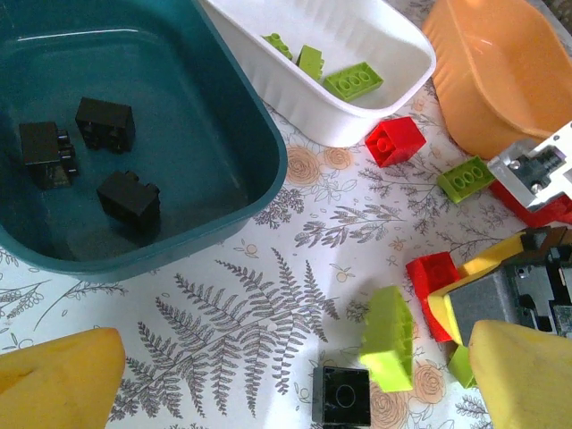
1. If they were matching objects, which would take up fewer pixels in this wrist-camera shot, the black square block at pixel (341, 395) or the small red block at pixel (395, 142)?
the small red block
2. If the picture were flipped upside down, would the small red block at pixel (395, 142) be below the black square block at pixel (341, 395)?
yes
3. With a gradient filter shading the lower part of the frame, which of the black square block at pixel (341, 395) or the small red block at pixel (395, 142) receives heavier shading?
the black square block
